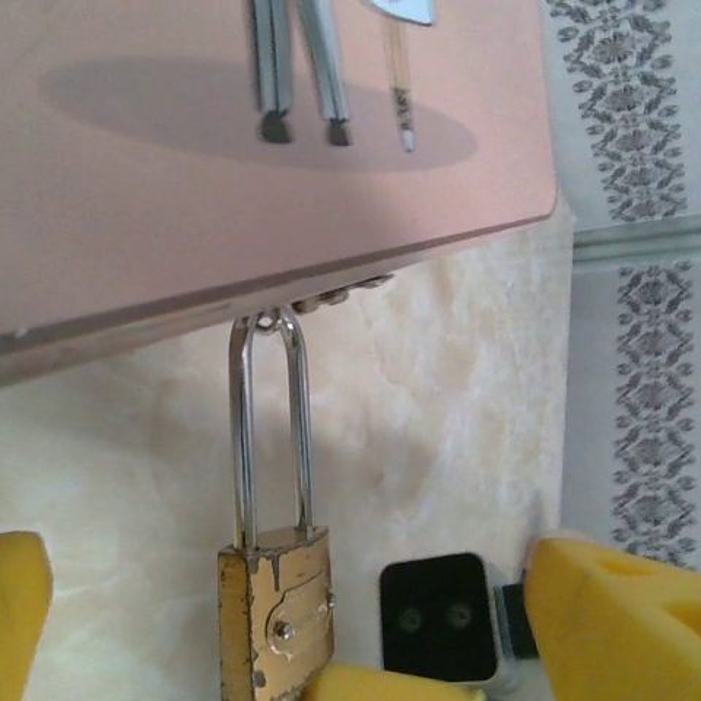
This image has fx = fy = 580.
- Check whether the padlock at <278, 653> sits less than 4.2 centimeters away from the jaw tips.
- Yep
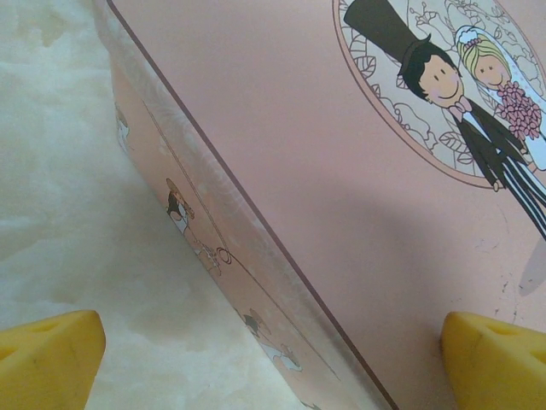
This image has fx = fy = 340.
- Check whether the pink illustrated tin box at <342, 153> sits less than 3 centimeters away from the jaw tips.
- Nope
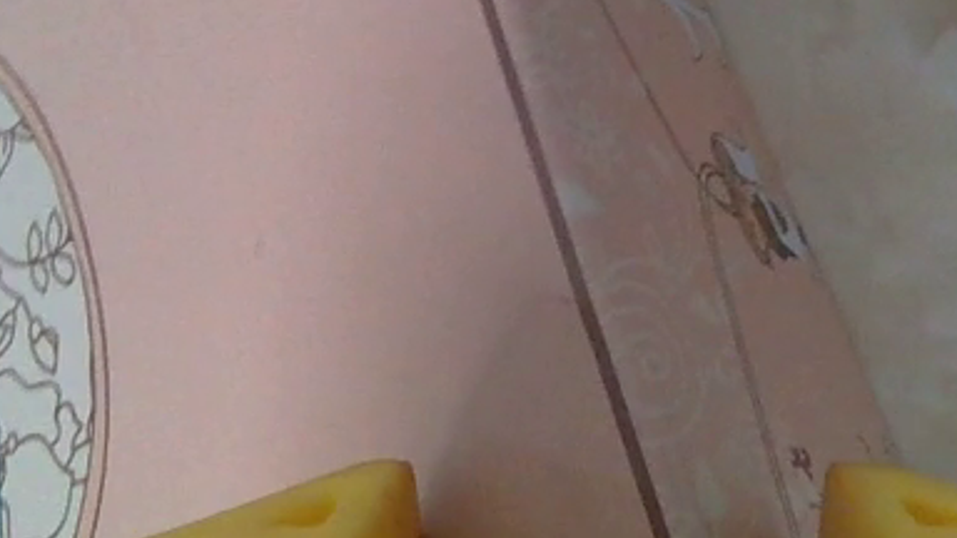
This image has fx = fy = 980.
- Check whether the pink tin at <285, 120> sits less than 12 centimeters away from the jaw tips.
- Yep
